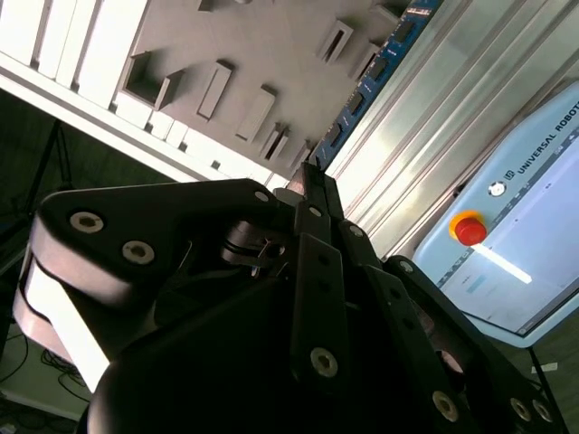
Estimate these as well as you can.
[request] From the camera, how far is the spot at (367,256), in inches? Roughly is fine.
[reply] Roughly 5 inches
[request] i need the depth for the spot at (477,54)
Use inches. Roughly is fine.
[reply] Roughly 13 inches
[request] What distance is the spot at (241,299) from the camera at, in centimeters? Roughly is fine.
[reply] Roughly 8 centimeters
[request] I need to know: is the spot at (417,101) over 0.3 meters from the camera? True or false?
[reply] True
